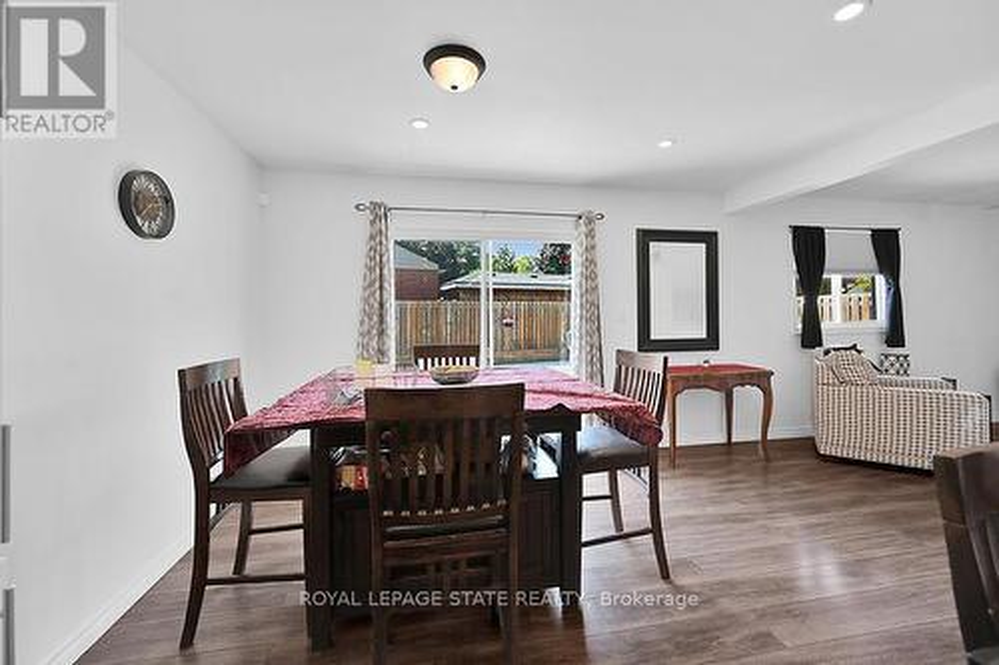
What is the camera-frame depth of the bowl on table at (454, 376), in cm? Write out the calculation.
Edge pixels: (430, 374), (478, 374)
Actual size across the view ≈ 22.3 cm
Size in pixels = 478 - 430 = 48 px
Focal length ≈ 460 px
Distance from the camera = focal length × actual size / size in pixels = 460 × 22.3 / 48 = 213.7 cm
